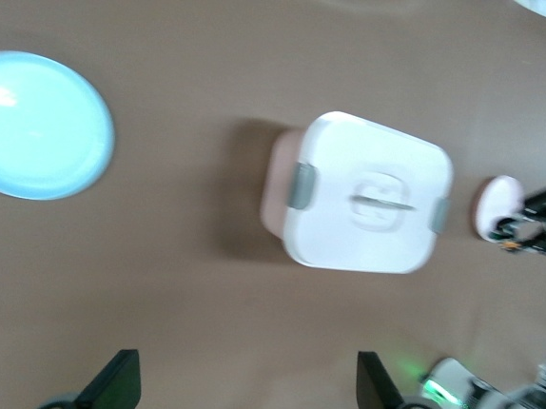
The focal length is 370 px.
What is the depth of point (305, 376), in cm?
84.2
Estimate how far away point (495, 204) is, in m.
1.002
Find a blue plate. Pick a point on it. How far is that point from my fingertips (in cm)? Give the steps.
Where the fingertips would meet: at (248, 371), depth ≈ 16.4 cm
Blue plate: at (38, 128), depth ≈ 49.5 cm
Ahead = object depth - fingertip depth = 49.5 - 16.4 = 33.1 cm
Right of the fingertips ≈ -30.5 cm
Down from the fingertips ≈ -20.2 cm
Distance = √(ahead² + right² + down²) = √(33.1² + (-30.5)² + (-20.2)²) = 49.3 cm
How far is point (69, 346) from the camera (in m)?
0.585
